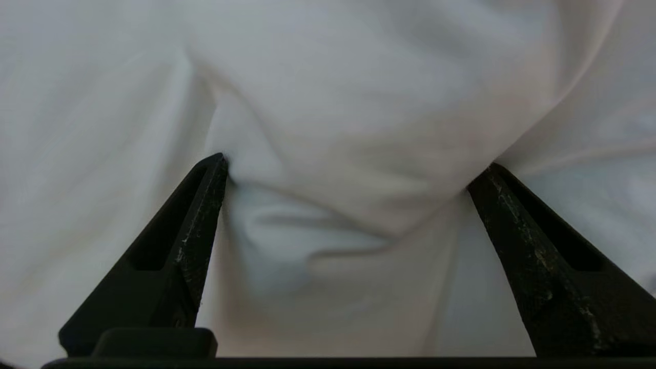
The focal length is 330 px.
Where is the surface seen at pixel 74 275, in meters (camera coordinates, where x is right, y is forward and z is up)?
(-0.107, 0.138, -0.038)

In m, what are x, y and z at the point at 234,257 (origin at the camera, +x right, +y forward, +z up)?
(-0.035, 0.122, -0.026)

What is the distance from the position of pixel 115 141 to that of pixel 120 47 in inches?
1.33

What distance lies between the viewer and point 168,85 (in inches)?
4.77

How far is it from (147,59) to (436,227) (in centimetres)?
12.2

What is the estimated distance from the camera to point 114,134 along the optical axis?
4.85 inches

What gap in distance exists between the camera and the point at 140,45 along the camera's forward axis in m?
0.116

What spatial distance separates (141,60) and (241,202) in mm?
62

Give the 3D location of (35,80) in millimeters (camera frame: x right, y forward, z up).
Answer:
(-97, 108, 35)

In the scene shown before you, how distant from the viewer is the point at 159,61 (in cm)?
11.9

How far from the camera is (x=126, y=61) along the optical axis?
117mm

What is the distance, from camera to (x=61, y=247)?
0.435ft

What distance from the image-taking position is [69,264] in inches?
5.35

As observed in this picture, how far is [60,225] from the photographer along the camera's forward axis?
12.9 cm

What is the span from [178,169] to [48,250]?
0.061m

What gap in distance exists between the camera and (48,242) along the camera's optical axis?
0.130 m

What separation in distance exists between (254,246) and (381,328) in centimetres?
6.2

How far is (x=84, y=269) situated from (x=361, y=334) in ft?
0.390
